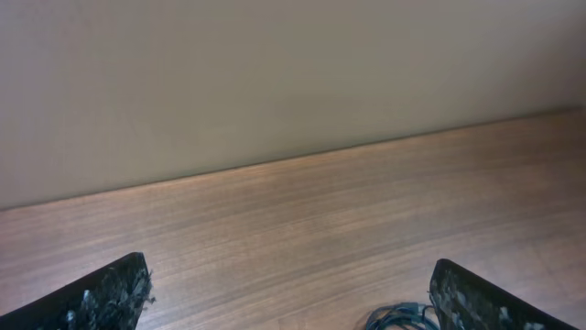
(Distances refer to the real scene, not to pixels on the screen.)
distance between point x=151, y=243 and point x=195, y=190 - 0.12 m
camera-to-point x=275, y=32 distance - 0.39 m
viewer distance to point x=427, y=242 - 0.53 m
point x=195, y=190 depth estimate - 0.55 m
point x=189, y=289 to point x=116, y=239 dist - 0.15 m
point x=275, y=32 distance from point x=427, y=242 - 0.43 m
